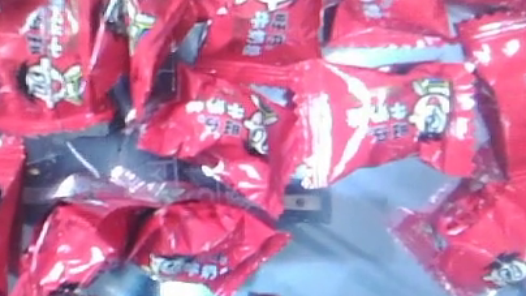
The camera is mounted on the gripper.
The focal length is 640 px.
Prompt: Can I get the width of the red candy @ (214, 244)? Reply in plain English.
Response: The real-world width of the red candy @ (214, 244) is close to 2.0 cm.

Prompt: How far away does the red candy @ (214, 244) sit from the point where this was shot? Reply in plain English.
Response: The red candy @ (214, 244) lies at roughly 15.4 cm from the camera.

Prompt: Need to know how long the red candy @ (214, 244) is before moving on. Reply in plain English.
Response: The longest side of the red candy @ (214, 244) is approximately 3.1 cm.

